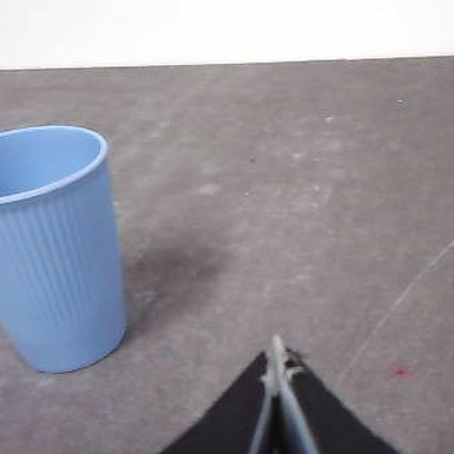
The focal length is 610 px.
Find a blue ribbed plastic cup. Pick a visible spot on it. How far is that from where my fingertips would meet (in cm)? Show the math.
Where the fingertips would meet: pixel (277, 366), depth ≈ 13.4 cm
Blue ribbed plastic cup: pixel (30, 244), depth ≈ 26.9 cm
Forward = object depth − fingertip depth = 26.9 − 13.4 = 13.5 cm
Right of the fingertips ≈ -10.9 cm
Down from the fingertips ≈ -2.8 cm
Distance = √(forward² + right² + down²) = √(13.5² + (-10.9)² + (-2.8)²) = 17.6 cm
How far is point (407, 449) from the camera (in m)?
0.255
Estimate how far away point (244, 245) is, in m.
0.400
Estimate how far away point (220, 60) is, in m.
0.744
